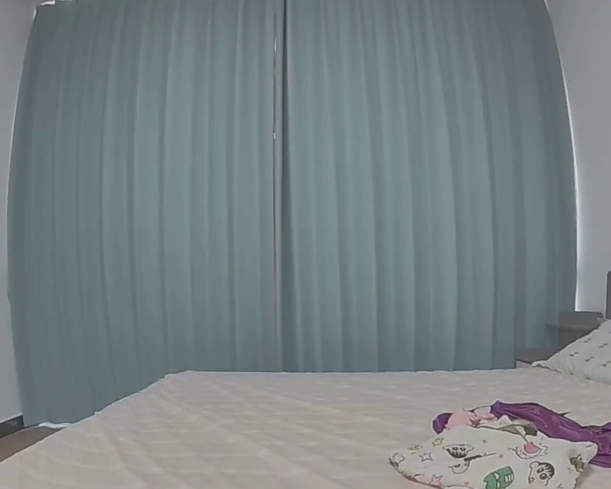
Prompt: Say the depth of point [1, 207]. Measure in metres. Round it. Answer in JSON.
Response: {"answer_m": 2.0}

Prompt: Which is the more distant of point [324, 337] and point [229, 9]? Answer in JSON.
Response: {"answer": "point [229, 9]"}

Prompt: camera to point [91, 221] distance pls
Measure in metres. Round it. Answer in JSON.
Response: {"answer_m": 2.0}

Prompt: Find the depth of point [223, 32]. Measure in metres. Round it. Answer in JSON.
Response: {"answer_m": 2.2}

